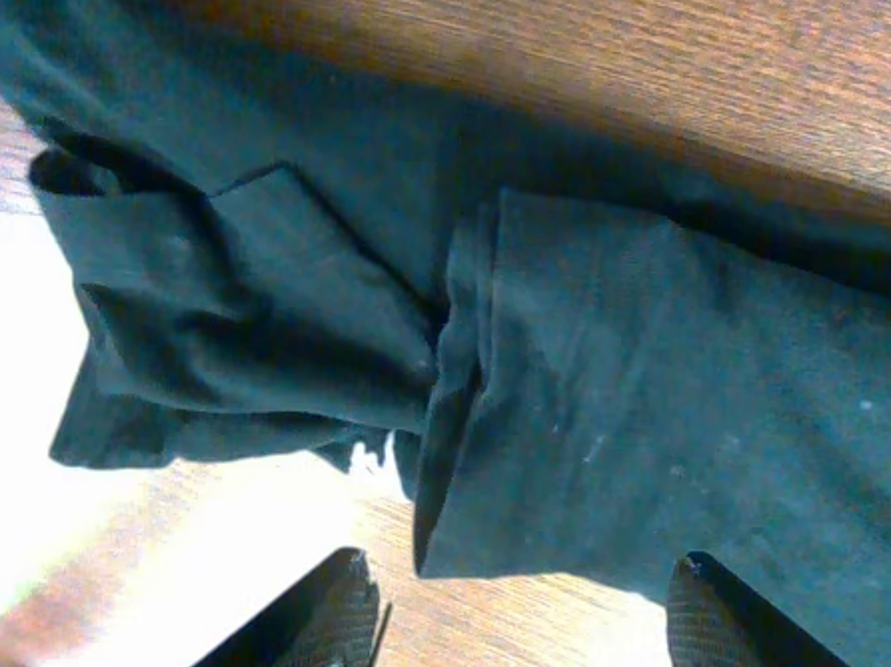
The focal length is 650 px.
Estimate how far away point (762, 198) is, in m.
0.160
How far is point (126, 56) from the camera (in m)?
0.168
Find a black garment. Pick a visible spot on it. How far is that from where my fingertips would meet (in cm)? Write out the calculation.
Where the fingertips would meet: pixel (518, 583), depth ≈ 9.5 cm
Black garment: pixel (670, 400), depth ≈ 16.1 cm
Ahead = object depth - fingertip depth = 16.1 - 9.5 = 6.6 cm
Right of the fingertips ≈ 3.7 cm
Down from the fingertips ≈ -2.1 cm
Total distance = √(ahead² + right² + down²) = √(6.6² + 3.7² + (-2.1)²) = 7.9 cm
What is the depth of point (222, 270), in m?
0.193
